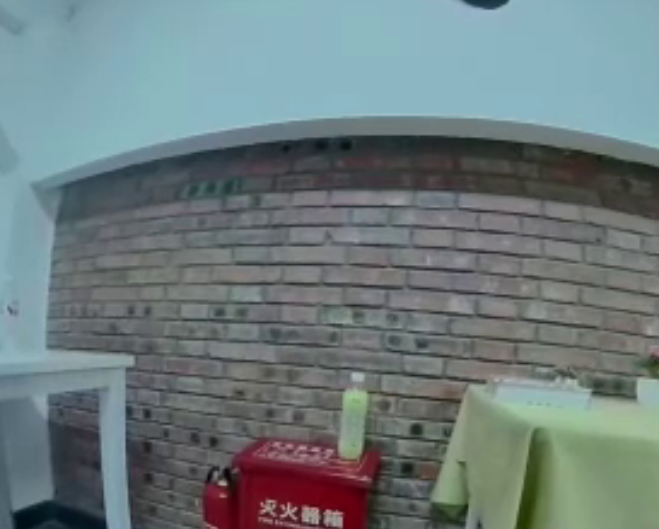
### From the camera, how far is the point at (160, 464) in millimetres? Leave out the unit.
1029

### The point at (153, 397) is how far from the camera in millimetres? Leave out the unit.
1091

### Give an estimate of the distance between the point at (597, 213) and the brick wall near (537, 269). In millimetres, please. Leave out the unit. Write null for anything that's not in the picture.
253

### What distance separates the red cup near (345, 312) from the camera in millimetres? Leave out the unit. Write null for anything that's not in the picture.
null

